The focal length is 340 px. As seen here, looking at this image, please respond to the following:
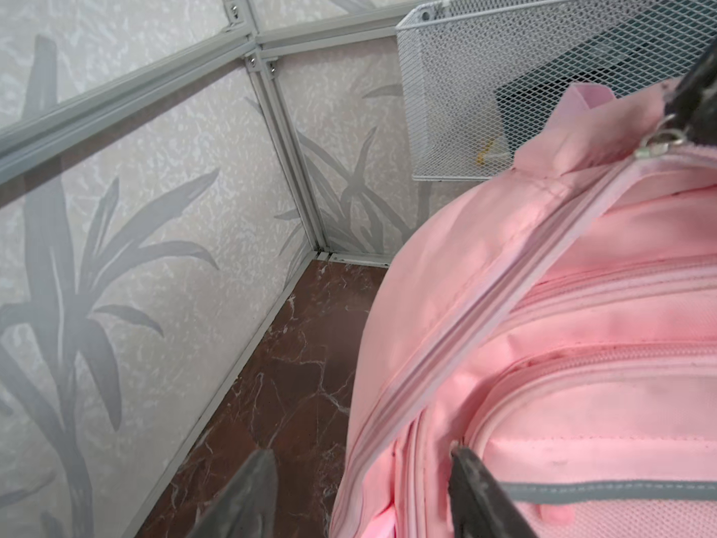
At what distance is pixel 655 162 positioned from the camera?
98 mm

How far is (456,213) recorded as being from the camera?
147 millimetres

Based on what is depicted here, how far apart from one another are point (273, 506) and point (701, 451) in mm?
163

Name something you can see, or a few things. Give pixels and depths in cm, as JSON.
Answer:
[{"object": "bare desk", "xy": [288, 392], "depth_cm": 51.5}]

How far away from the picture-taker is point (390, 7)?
1.519 ft

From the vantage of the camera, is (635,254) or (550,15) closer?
(635,254)

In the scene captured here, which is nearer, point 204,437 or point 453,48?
point 453,48

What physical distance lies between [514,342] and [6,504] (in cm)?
49.4

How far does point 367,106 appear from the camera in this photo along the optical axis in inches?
22.37

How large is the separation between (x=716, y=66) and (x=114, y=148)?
19.60 inches

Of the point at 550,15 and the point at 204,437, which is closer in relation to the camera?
the point at 550,15

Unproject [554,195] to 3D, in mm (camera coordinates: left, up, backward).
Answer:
(-68, 24, -118)

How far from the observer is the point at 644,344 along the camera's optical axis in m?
0.13

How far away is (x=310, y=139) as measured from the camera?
648 millimetres

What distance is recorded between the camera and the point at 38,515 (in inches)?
14.18

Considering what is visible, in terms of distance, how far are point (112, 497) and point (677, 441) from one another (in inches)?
22.14

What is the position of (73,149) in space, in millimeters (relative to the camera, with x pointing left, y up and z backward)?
(301, 118, -365)

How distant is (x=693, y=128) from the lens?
3.69 inches
